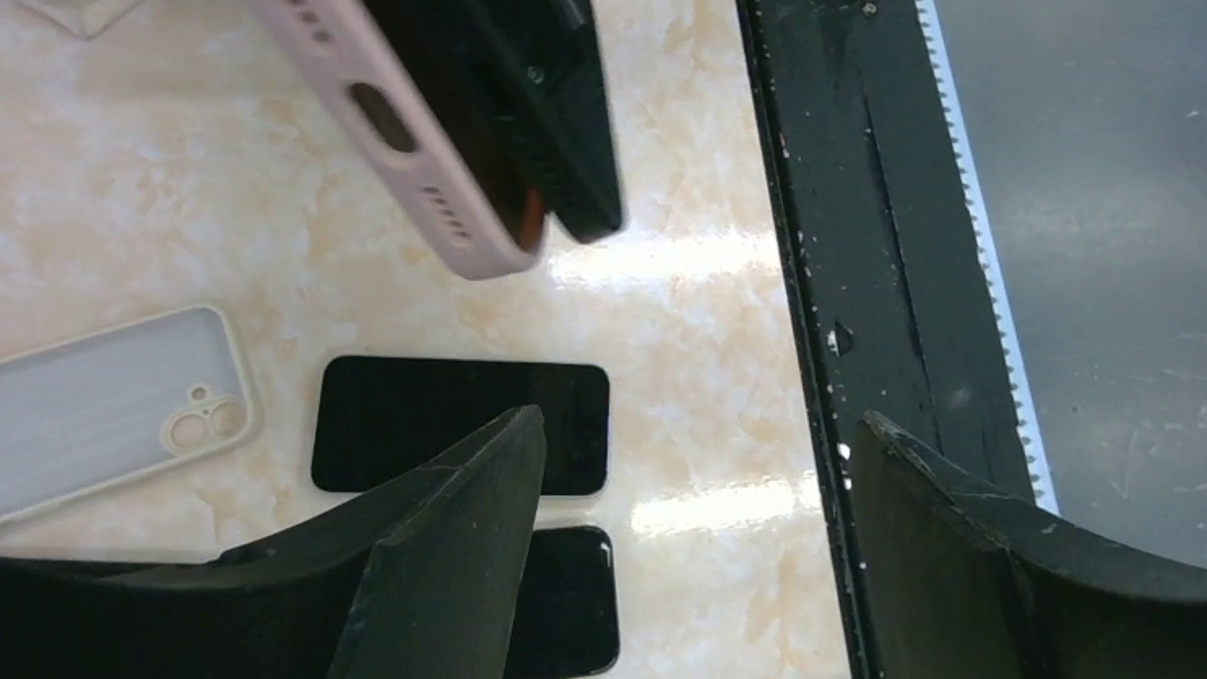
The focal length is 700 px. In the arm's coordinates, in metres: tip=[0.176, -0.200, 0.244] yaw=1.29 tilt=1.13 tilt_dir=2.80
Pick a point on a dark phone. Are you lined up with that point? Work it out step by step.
Dark phone: at (462, 413)
Where the gripper would land, going straight down: (633, 486)
Offset right in the picture ≈ -0.089 m
Offset up in the picture ≈ 0.036 m
Picture right, in the arm's axes = (cos(yaw), sin(yaw)) = (cos(1.29), sin(1.29)) = (0.277, 0.961)
Picture up, in the arm's axes = (-sin(yaw), cos(yaw)) = (-0.961, 0.277)
Move = offset right × picture right + offset up × picture up = -0.089 × (0.277, 0.961) + 0.036 × (-0.961, 0.277) = (-0.059, -0.076) m
Target = tip + move = (0.176, -0.200) + (-0.059, -0.076) = (0.117, -0.276) m
Distance to move = √((-0.059)² + (-0.076)²) = 0.096 m
Lined up (within 0.02 m)? 0.096 ≥ 0.02, so no
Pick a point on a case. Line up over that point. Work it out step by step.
Case: at (405, 127)
Where the gripper would land, going straight down: (633, 486)
Offset right in the picture ≈ -0.045 m
Offset up in the picture ≈ 0.029 m
Picture right, in the arm's axes = (cos(yaw), sin(yaw)) = (cos(1.29), sin(1.29)) = (0.277, 0.961)
Picture up, in the arm's axes = (-sin(yaw), cos(yaw)) = (-0.961, 0.277)
Move = offset right × picture right + offset up × picture up = -0.045 × (0.277, 0.961) + 0.029 × (-0.961, 0.277) = (-0.040, -0.035) m
Target = tip + move = (0.176, -0.200) + (-0.040, -0.035) = (0.136, -0.235) m
Distance to move = √((-0.040)² + (-0.035)²) = 0.053 m
Lined up before moving (within 0.02 m)? 0.053 ≥ 0.02, so no
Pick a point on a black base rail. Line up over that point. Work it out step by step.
Black base rail: at (835, 194)
Where the gripper would land, going straight down: (633, 486)
Offset right in the picture ≈ 0.122 m
Offset up in the picture ≈ 0.180 m
Picture right, in the arm's axes = (cos(yaw), sin(yaw)) = (cos(1.29), sin(1.29)) = (0.277, 0.961)
Picture up, in the arm's axes = (-sin(yaw), cos(yaw)) = (-0.961, 0.277)
Move = offset right × picture right + offset up × picture up = 0.122 × (0.277, 0.961) + 0.180 × (-0.961, 0.277) = (-0.139, 0.167) m
Target = tip + move = (0.176, -0.200) + (-0.139, 0.167) = (0.037, -0.033) m
Distance to move = √((-0.139)² + 0.167²) = 0.217 m
Lined up before moving (within 0.02 m)? 0.217 ≥ 0.02, so no
